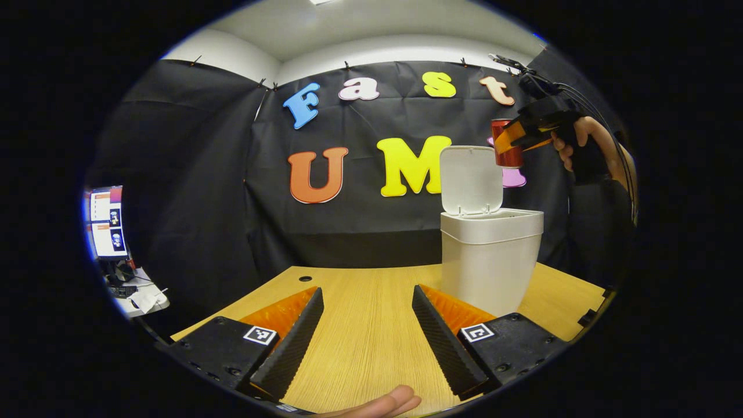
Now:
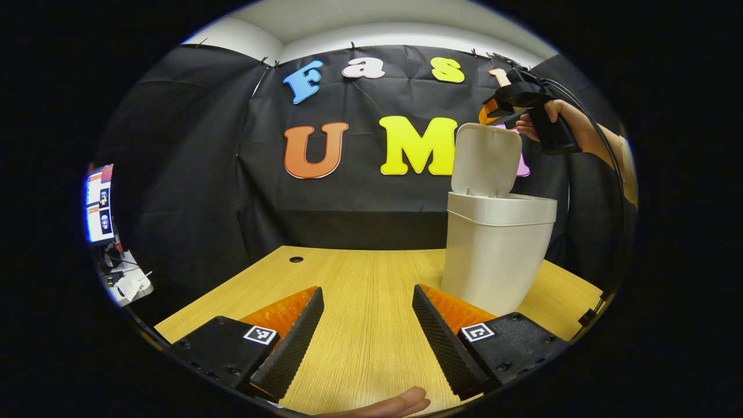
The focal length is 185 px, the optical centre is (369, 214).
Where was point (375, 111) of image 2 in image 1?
[372, 134]
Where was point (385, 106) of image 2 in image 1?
[382, 128]
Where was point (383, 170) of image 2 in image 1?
[383, 193]
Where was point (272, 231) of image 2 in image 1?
[282, 254]
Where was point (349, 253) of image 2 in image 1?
[355, 272]
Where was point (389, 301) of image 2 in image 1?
[391, 315]
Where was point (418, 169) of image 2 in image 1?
[416, 190]
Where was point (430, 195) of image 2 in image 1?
[429, 214]
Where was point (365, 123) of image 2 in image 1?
[364, 146]
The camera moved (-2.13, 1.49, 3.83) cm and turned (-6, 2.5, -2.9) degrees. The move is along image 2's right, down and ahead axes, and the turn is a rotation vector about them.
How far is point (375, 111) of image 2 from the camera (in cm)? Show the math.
Match in image 1: (372, 134)
Lens distortion: too large to triangulate
Depth by eye ≈ 67.8 cm
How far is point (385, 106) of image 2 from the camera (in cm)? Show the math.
Match in image 1: (382, 128)
Lens distortion: too large to triangulate
Depth by eye ≈ 67.8 cm
